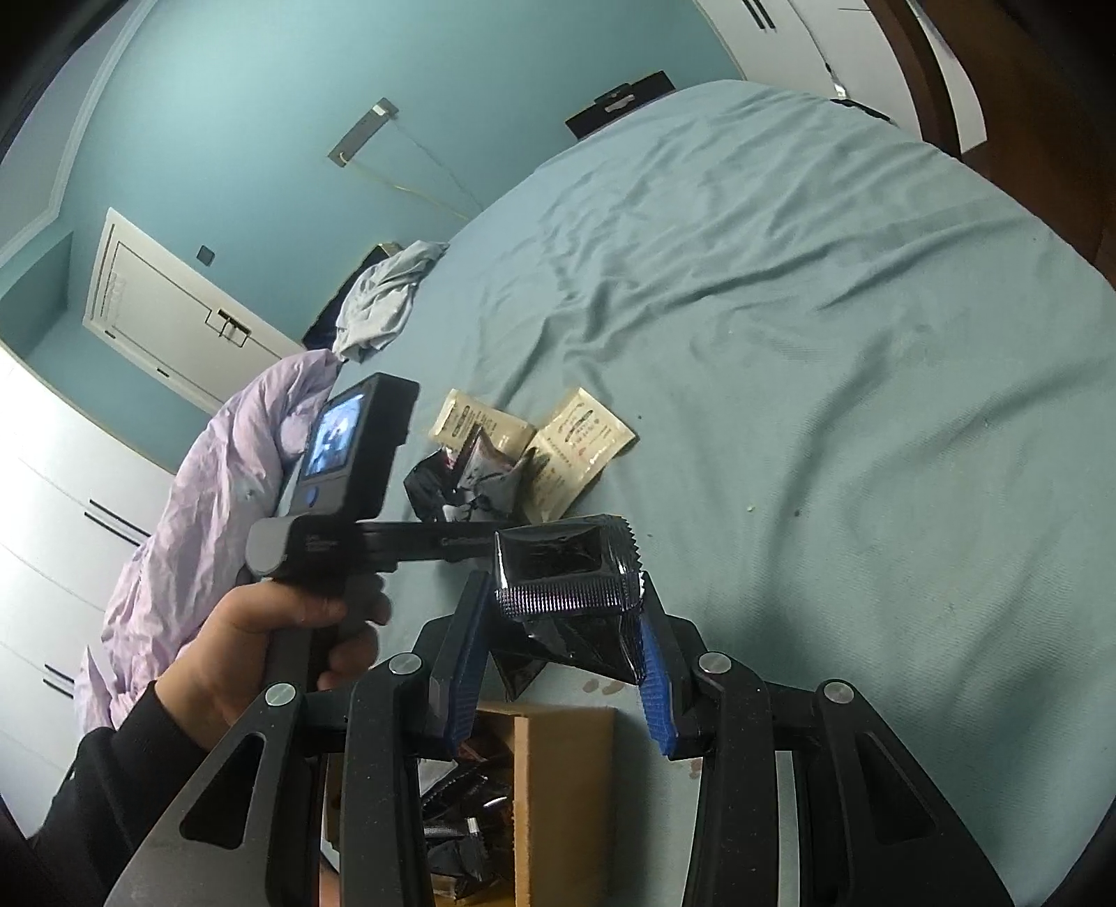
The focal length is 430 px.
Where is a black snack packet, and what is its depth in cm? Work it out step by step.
Pixel: (567, 578)
Edges: (556, 521), (572, 666)
Size in pixels = √((572 - 556)² + (666 - 521)²) = 146 px
True size ≈ 4.1 cm
Distance from the camera = focal length × true size / size in pixels = 430 × 4.1 / 146 = 12.1 cm
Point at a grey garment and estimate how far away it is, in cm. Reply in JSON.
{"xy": [374, 313], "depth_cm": 73.1}
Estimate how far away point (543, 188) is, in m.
0.640
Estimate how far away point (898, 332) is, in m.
0.182
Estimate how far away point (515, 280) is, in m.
0.502
